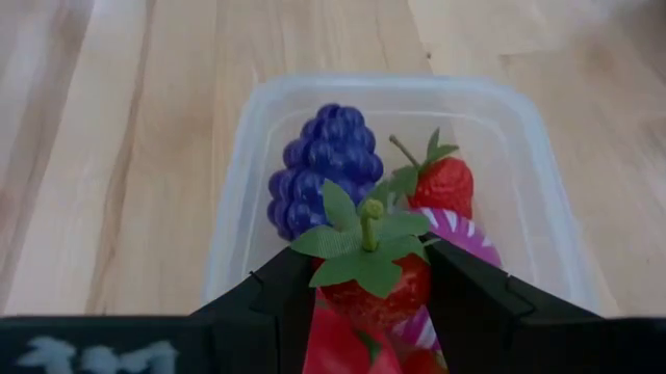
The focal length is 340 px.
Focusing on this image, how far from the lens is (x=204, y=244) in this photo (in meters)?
0.167

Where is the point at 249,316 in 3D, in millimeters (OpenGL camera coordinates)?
(-14, -22, -57)

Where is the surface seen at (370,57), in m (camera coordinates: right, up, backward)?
(0.024, 0.087, -0.223)

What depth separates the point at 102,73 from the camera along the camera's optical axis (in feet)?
0.724

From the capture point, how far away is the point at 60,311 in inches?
6.06

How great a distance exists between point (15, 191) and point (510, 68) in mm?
301

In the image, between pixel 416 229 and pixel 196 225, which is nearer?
pixel 416 229

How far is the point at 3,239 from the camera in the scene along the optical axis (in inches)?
6.70

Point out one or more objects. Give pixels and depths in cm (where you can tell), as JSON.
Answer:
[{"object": "tupperware", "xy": [241, 165]}, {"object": "red strawberry", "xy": [366, 286], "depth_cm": 8.0}]

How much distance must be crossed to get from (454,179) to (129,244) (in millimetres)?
159

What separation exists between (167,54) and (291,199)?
16.9 cm

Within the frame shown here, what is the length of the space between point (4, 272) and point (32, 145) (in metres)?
0.075

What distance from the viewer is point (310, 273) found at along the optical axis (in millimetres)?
85

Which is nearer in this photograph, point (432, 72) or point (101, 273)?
point (101, 273)

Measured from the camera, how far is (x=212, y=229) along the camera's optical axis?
170 millimetres

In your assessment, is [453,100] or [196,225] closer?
[453,100]

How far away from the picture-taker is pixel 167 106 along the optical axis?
20.7cm

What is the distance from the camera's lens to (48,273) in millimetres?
162
